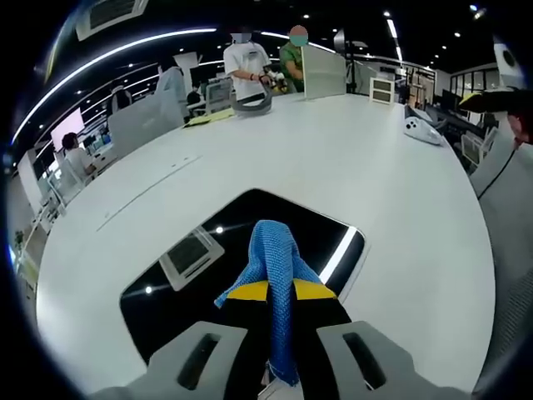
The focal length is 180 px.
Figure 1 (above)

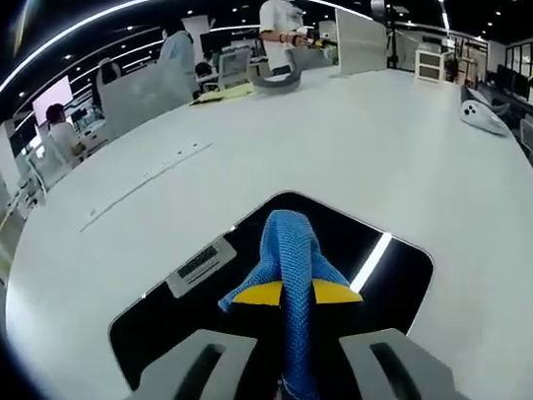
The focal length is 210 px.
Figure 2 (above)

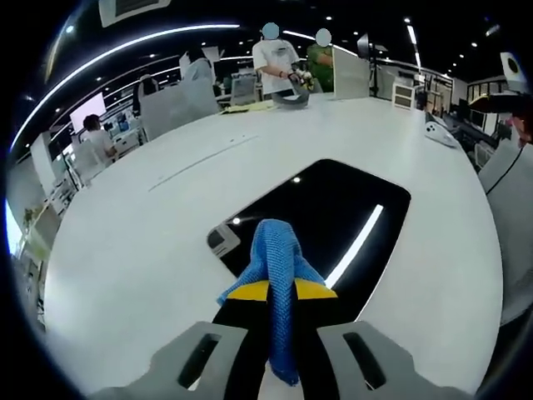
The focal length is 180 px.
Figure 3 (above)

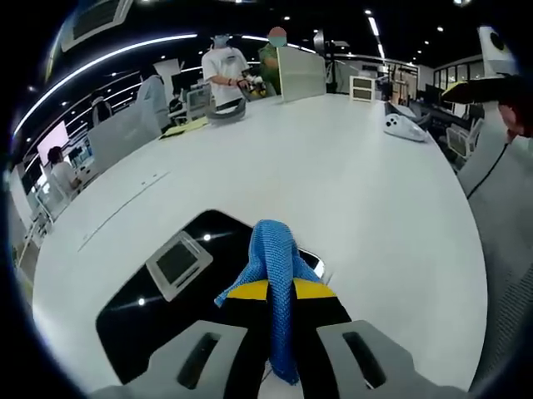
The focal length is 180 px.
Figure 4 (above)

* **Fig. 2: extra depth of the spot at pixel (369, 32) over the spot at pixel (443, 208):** 678 mm
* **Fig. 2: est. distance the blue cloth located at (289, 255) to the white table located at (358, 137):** 251 mm
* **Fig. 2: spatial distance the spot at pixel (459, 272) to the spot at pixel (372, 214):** 98 mm
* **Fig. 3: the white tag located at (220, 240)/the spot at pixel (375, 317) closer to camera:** the spot at pixel (375, 317)
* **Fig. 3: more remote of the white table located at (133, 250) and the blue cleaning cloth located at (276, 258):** the white table
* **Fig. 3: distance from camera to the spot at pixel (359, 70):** 989 mm
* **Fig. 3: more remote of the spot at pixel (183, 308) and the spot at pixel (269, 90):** the spot at pixel (269, 90)
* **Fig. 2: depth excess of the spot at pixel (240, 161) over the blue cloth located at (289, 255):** 172 mm
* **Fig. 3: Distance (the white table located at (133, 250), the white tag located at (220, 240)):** 135 mm
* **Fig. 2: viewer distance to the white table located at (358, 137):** 289 mm
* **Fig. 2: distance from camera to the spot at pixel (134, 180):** 316 mm
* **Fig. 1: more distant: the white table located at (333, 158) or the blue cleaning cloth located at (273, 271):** the white table
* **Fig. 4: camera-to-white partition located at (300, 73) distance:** 916 mm
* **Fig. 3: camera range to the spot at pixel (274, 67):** 1232 mm
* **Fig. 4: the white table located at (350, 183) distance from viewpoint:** 232 mm
